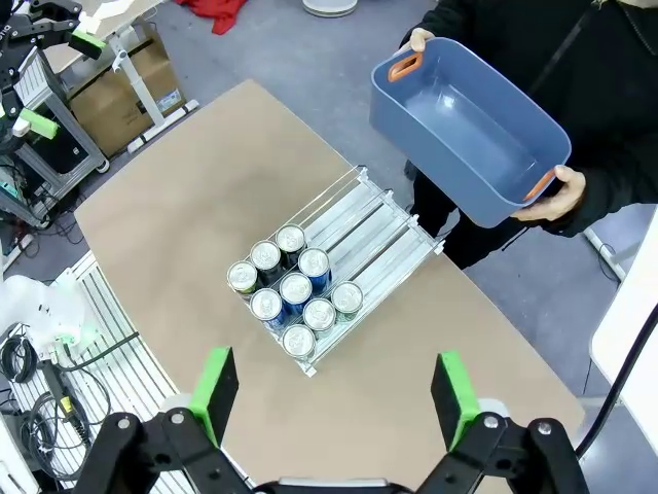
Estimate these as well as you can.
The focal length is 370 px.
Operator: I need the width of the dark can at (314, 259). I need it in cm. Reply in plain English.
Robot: From the image, the width of the dark can at (314, 259) is estimated at 4.4 cm.
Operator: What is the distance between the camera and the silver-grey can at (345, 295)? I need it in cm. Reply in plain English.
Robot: The distance from the camera to the silver-grey can at (345, 295) is 58.6 cm.
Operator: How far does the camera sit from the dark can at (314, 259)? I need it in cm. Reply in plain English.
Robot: From where the picture was taken, the dark can at (314, 259) is about 60.7 cm away.
